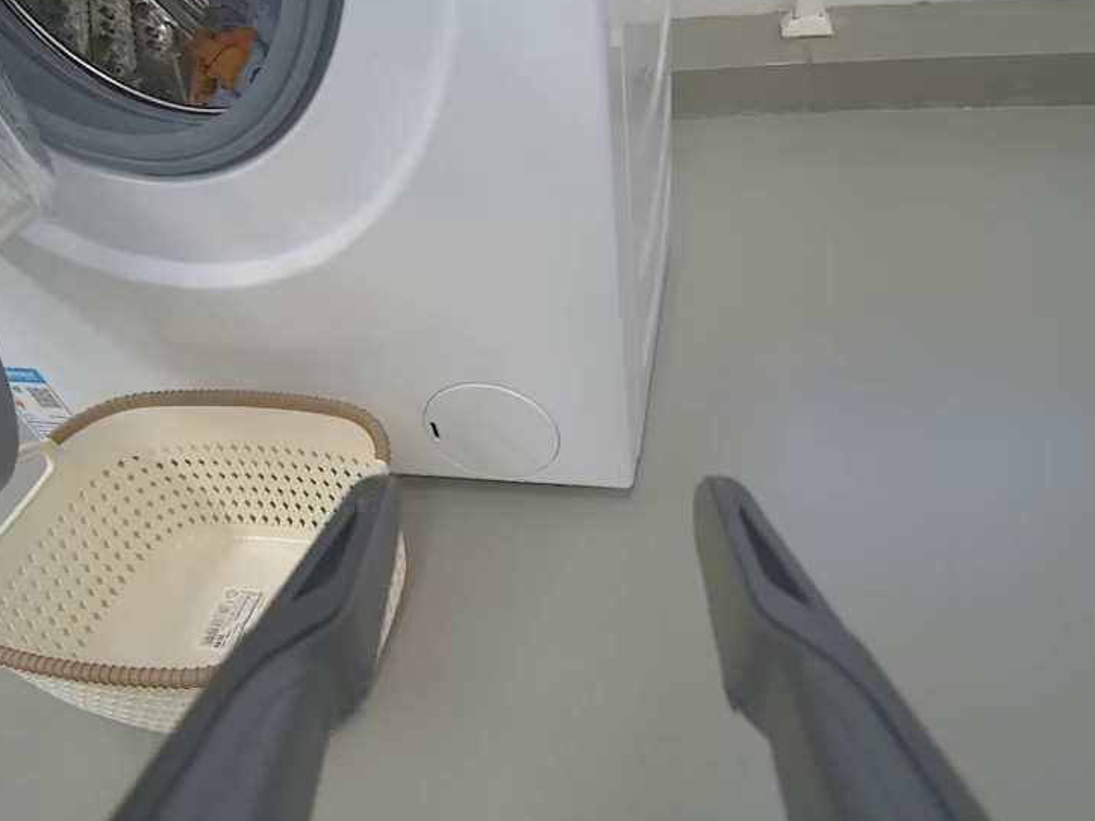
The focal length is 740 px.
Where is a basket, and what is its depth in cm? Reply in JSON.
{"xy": [109, 593], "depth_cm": 58.1}
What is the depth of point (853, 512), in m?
0.55
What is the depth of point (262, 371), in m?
0.57
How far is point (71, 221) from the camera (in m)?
0.52
